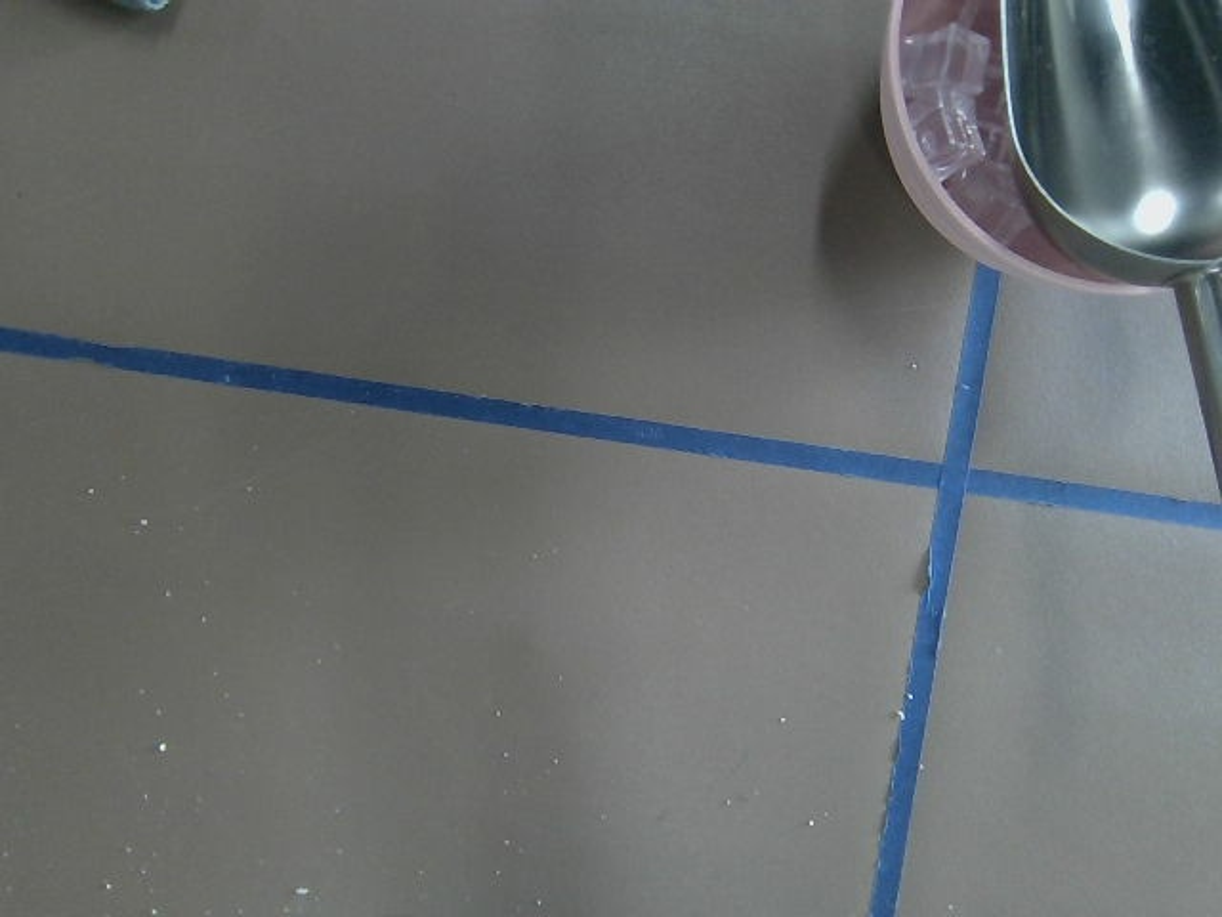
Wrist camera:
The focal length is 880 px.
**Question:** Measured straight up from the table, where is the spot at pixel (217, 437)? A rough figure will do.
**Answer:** approx. 0 cm

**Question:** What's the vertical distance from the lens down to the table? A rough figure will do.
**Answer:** approx. 35 cm

